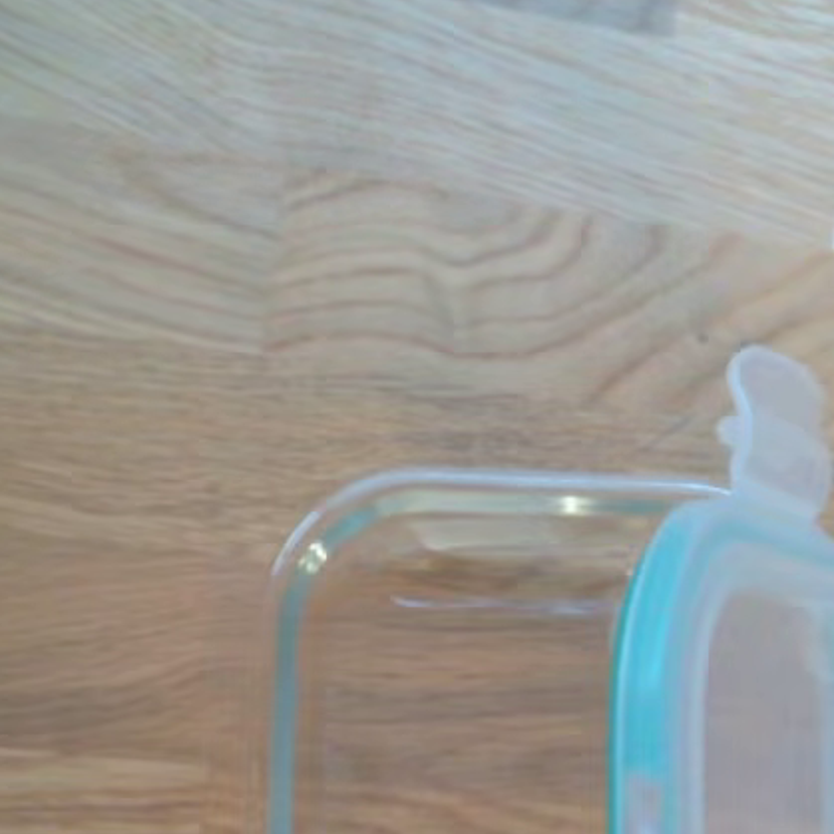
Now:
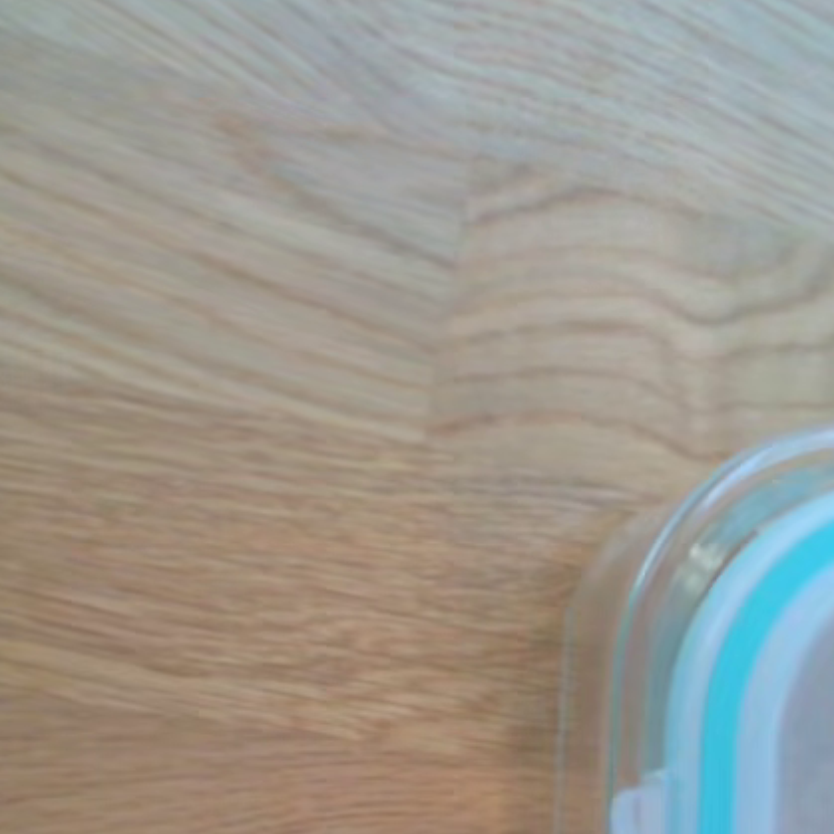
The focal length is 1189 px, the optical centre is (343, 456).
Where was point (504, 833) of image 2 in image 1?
[334, 618]
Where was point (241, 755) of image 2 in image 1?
[145, 566]
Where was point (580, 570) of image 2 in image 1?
[378, 436]
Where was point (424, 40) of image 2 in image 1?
[246, 93]
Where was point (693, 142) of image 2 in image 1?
[441, 145]
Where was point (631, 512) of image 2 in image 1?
[414, 396]
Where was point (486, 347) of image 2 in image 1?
[302, 289]
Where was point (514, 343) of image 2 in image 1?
[321, 286]
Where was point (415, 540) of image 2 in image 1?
[259, 420]
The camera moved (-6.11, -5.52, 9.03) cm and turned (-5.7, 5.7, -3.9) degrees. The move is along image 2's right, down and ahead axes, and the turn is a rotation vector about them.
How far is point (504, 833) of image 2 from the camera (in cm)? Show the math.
Match in image 1: (334, 618)
Lens distortion: small
Corrected for the turn = (334, 618) rotated by (5.7, -5.7, 3.9) degrees = (209, 494)
Shift in y = 494 - 833 = -339 px
Pixels from centre = 494 - 456 = 38 px
Depth = (focal length * move down - pixels from centre * move ahead) / shift = (1189 * (-5.52) - 38 * 9.03) / (-339) = (-6563.28 - 343.14) / (-339) = -6906.42 / (-339) = 20.4 cm
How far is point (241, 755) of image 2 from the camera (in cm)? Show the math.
Match in image 1: (145, 566)
Lens distortion: small
Corrected for the turn = (145, 566) rotated by (5.7, -5.7, 3.9) degrees = (19, 430)
Shift in y = 430 - 755 = -325 px
Pixels from centre = 430 - 456 = -26 px
Depth = (focal length * move down - pixels from centre * move ahead) / shift = (1189 * (-5.52) - (-26) * 9.03) / (-325) = (-6563.28 - (-234.78)) / (-325) = -6328.5 / (-325) = 19.5 cm
